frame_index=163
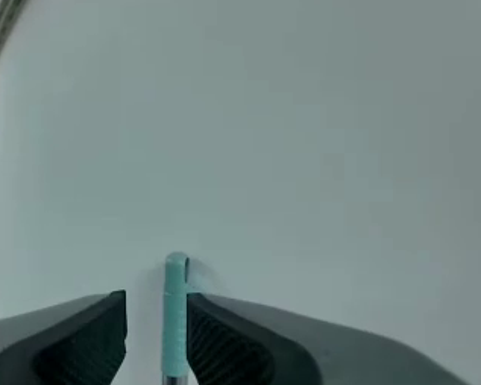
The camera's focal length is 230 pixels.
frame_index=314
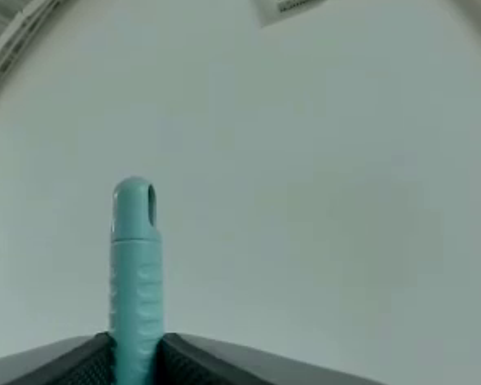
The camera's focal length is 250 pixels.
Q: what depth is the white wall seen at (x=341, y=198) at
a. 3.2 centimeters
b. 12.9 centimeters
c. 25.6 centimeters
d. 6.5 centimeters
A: c. 25.6 centimeters
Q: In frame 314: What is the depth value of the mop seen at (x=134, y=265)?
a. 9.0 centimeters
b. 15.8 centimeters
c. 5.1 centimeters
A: a. 9.0 centimeters
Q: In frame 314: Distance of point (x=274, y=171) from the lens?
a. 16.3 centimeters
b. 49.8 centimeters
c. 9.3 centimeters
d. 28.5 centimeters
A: d. 28.5 centimeters
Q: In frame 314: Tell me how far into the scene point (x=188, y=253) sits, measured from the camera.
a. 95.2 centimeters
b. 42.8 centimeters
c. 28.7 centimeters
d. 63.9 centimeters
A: c. 28.7 centimeters
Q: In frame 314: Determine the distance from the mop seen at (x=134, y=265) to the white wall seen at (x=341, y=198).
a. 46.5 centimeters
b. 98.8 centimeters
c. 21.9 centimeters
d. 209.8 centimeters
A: c. 21.9 centimeters
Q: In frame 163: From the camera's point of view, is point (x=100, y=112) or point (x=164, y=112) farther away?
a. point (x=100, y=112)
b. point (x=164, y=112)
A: a. point (x=100, y=112)
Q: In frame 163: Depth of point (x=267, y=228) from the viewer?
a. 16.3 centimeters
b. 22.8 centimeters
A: a. 16.3 centimeters
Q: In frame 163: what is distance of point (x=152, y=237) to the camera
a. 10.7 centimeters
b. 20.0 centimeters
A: b. 20.0 centimeters
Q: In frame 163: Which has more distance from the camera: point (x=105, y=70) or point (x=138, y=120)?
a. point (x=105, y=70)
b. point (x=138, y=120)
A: a. point (x=105, y=70)
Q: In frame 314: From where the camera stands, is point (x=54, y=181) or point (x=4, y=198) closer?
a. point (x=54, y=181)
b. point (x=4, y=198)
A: a. point (x=54, y=181)
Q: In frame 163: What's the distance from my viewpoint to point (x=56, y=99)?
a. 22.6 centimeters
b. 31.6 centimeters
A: b. 31.6 centimeters
